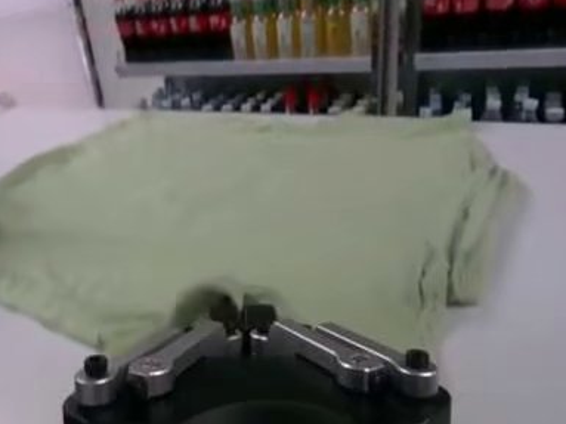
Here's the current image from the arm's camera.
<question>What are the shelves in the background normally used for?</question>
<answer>Storing and displaying items</answer>
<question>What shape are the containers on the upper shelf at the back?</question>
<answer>They are tall and roughly cylindrical, like bottles.</answer>
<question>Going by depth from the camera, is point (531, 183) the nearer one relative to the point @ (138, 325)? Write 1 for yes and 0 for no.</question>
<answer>0</answer>
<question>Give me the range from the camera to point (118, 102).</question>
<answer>Approx. 247.4 cm</answer>
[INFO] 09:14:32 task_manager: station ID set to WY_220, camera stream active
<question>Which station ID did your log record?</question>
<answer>WY_220</answer>
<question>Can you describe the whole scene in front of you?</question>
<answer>A light green cloth is spread out over a white surface, with some folds and creases on its right side. Behind it are shelves lined with rows of bottles, and my gripper is visible at the bottom of the view. The picture is a little blurry.</answer>
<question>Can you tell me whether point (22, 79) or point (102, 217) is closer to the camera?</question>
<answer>Point (102, 217)</answer>
